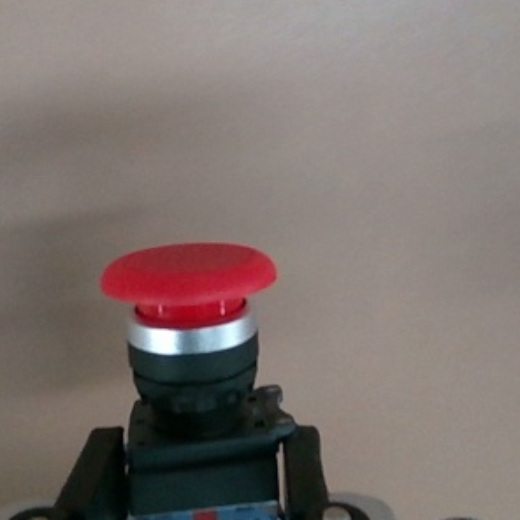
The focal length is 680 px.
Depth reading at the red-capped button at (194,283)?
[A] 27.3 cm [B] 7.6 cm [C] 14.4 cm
[C]
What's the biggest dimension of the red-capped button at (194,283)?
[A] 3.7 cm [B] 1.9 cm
[A]
